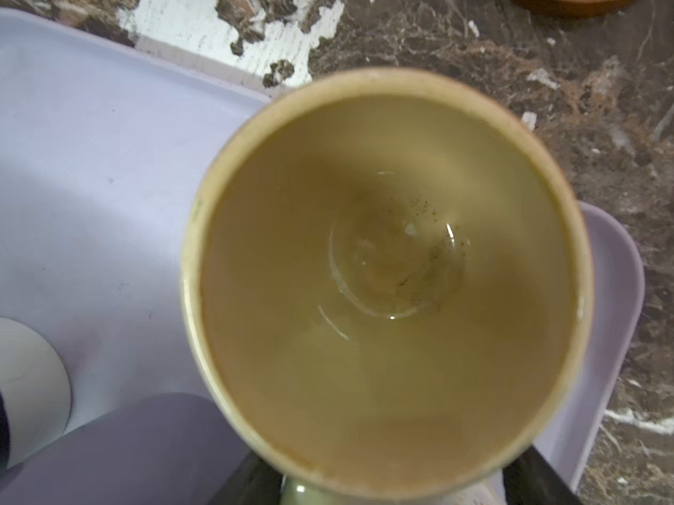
### Which is closer to where the photo was taken from, point [366, 41] or point [204, 305]? Answer in a sentence.
Of point [204, 305] and point [366, 41], the one nearer the lens is point [204, 305].

### For this image, determine the depth of point [672, 105]. Use inches. A rough figure will do. Answer in a sentence.
Seen from the camera, point [672, 105] lies at a depth of 5 inches.

### Is point [541, 29] less than 10 inches out from the lens? Reply YES or NO.
YES.

### Is point [119, 168] in front of point [300, 492], as seen from the camera? Reply YES or NO.
NO.

### Give me the depth of point [545, 21]. Use inches. A rough figure will do. Answer in a sentence.
In camera coordinates, point [545, 21] has a depth of 6 inches.

